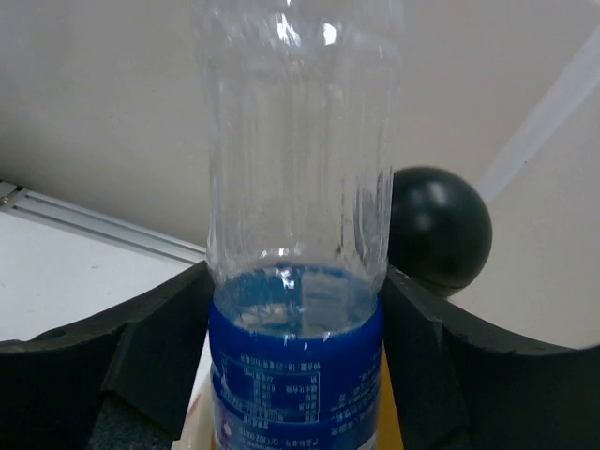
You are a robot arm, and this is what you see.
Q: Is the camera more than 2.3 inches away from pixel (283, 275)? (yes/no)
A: Yes
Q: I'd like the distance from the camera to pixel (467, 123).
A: 0.539 meters
